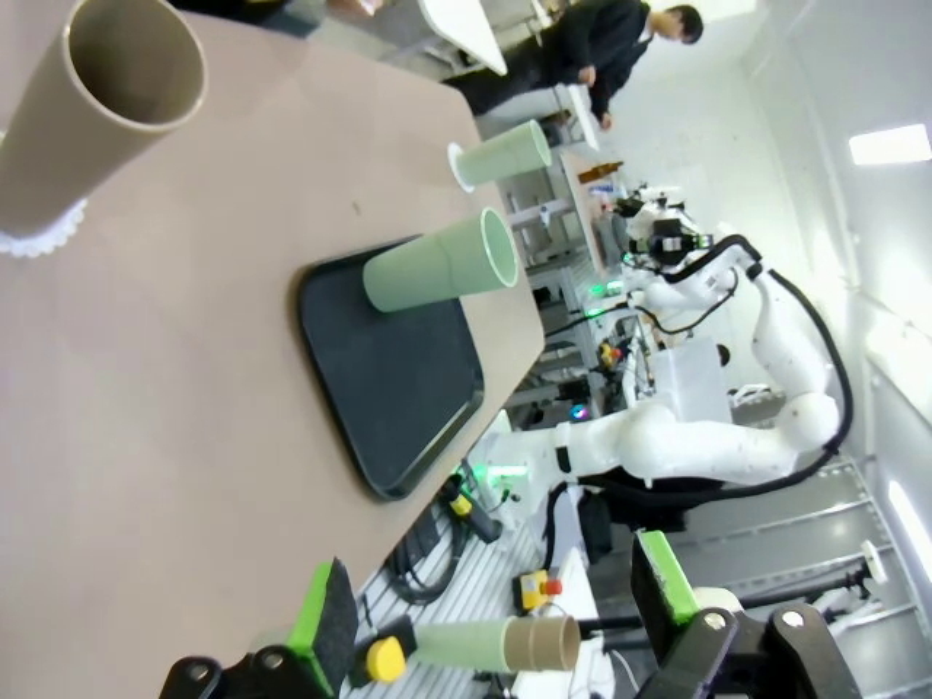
**If the items were listed from top to bottom as they appear in the image, would the mint cup at <468, 258> come before the tan cup at <118, 80>?**
no

**To slide the mint cup at <468, 258> until it touches the tan cup at <118, 80>, which way, right or left, must the mint cup at <468, 258> be pushed as seen in the image?**
left

**Rejecting the object shown higher in the frame, which of the mint cup at <468, 258> or the tan cup at <118, 80> would be chosen?**
the mint cup

**Would nudging the camera rightward bring the tan cup at <118, 80> closer to the middle of the view?**
no

